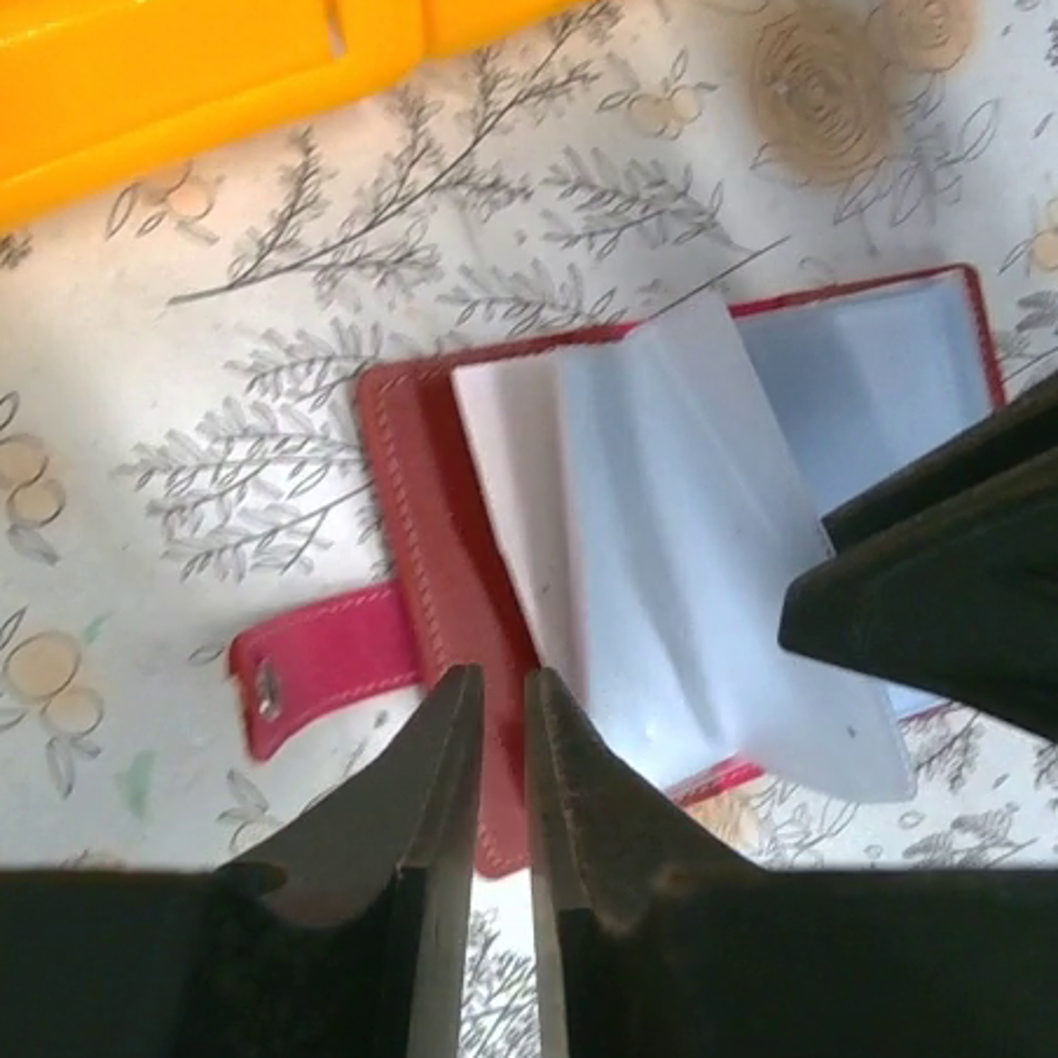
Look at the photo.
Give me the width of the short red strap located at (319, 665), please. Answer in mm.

21 millimeters.

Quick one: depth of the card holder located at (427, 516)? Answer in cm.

19.8 centimeters.

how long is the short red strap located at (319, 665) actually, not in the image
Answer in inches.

1.4 inches.

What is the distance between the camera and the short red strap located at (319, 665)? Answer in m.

0.194 meters.

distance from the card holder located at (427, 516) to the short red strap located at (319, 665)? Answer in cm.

3.6 centimeters.

